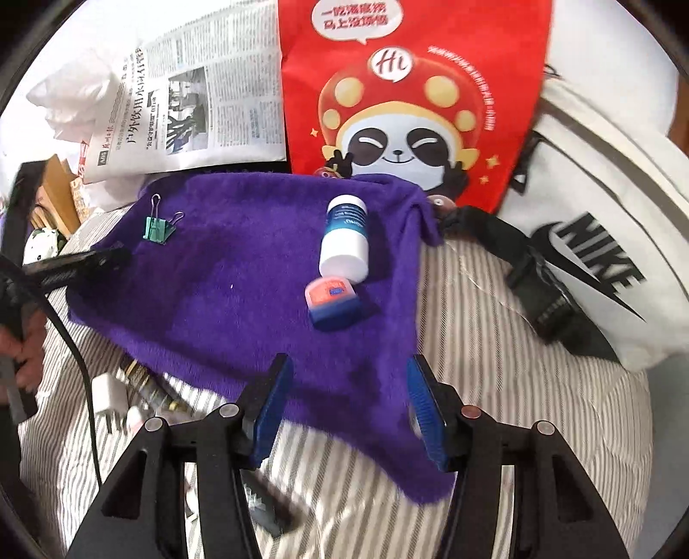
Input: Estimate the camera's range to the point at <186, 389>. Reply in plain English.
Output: The distance from the camera to the point at <186, 389> is 15.6 cm.
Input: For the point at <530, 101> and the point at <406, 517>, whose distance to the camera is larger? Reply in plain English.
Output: From the camera's viewpoint, the farther of the point at <530, 101> and the point at <406, 517> is the point at <530, 101>.
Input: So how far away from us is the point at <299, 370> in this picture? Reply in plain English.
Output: The camera sees the point at <299, 370> at a depth of 16.6 cm.
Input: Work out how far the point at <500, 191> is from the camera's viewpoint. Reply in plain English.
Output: The scene depth at the point at <500, 191> is 22.1 cm.
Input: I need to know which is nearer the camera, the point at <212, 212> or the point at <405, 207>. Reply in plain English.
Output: Of the point at <212, 212> and the point at <405, 207>, the shallower in depth is the point at <405, 207>.
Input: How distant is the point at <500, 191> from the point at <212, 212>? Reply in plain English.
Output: distance from the point at <212, 212> to the point at <500, 191> is roughly 30.9 cm
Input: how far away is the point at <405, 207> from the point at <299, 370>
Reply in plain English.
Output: The point at <299, 370> and the point at <405, 207> sit about 15.8 cm from each other.
